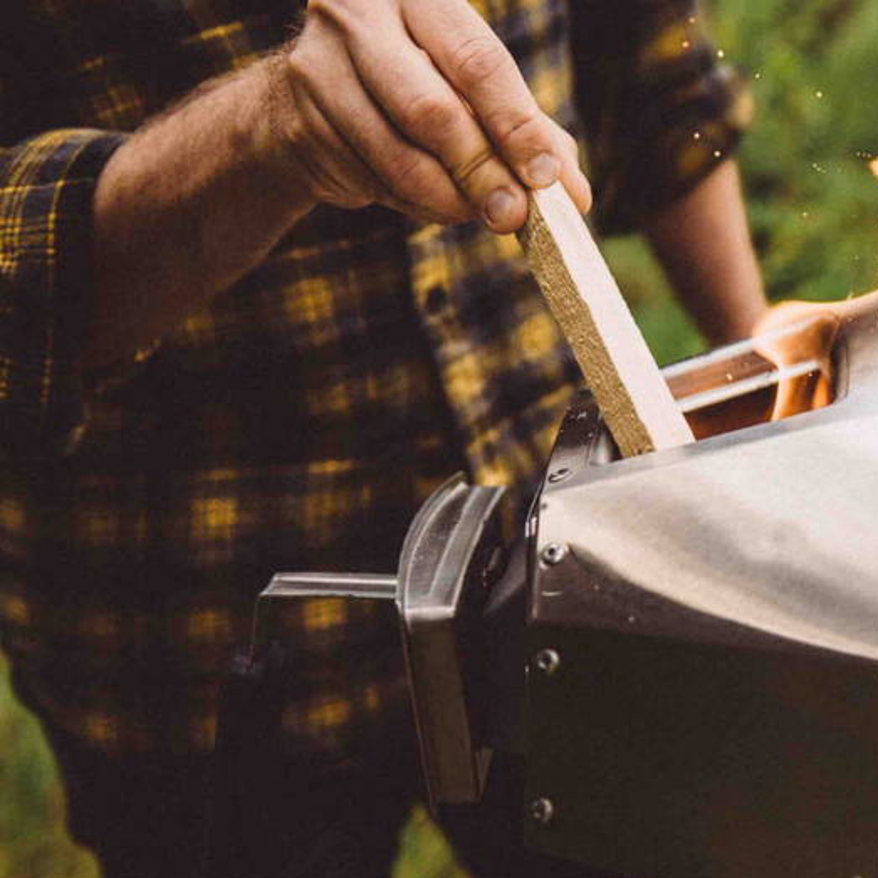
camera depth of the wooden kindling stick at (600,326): 68.4cm
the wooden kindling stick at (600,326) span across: 2.3cm
